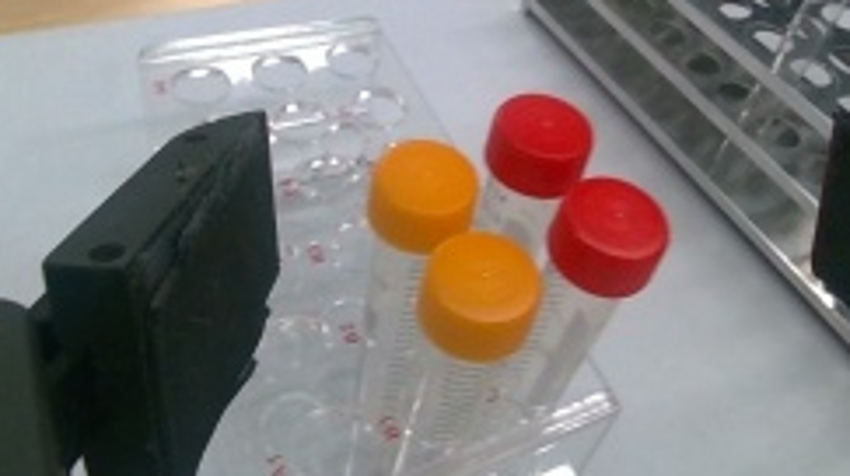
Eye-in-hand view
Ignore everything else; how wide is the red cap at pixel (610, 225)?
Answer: About 0.7 in, judging by the image.
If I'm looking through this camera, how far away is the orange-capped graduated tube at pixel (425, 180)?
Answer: It's roughly 5.6 in from the lens.
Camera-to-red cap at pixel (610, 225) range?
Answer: 5.3 in from the camera.
